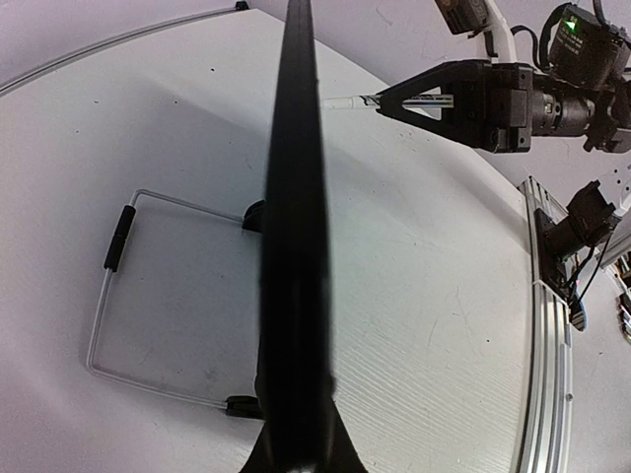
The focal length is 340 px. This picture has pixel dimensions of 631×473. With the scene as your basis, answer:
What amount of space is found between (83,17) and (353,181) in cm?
44.9

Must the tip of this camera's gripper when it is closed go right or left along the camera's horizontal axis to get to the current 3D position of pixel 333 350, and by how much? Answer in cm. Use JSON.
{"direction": "right", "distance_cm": 2.1}

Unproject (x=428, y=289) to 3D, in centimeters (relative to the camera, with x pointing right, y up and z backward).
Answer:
(12.9, -6.2, -33.7)

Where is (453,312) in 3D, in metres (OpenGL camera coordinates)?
(0.158, -0.089, -0.332)

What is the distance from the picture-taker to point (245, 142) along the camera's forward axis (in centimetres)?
35.4

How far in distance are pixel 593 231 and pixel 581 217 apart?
0.032m

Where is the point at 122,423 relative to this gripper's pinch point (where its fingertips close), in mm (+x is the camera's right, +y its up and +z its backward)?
(-118, -71, -74)

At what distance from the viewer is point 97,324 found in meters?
0.196

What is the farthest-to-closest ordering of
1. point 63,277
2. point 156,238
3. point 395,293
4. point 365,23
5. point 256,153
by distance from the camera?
point 365,23
point 256,153
point 395,293
point 156,238
point 63,277

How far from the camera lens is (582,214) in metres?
0.411

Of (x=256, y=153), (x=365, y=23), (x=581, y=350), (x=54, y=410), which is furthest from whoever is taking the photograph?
(x=365, y=23)

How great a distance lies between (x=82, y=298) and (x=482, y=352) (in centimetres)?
38.2

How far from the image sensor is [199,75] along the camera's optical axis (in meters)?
0.397

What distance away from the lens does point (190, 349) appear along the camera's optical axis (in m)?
0.216

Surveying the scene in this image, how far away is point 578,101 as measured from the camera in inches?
8.17

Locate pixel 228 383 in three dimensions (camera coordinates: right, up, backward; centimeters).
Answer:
(-5.5, -10.6, -21.2)

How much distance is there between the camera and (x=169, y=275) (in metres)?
0.240

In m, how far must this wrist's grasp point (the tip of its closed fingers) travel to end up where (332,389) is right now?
0.161

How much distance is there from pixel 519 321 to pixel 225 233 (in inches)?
14.89

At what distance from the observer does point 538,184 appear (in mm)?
620

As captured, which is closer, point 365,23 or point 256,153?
point 256,153

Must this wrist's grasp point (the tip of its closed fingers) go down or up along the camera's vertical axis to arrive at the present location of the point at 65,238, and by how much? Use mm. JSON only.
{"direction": "up", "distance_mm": 45}

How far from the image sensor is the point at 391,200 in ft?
1.297

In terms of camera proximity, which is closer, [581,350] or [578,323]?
[581,350]

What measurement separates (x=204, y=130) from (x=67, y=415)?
297 mm

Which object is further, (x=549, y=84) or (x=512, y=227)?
(x=512, y=227)

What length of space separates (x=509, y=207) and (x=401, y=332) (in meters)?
0.393
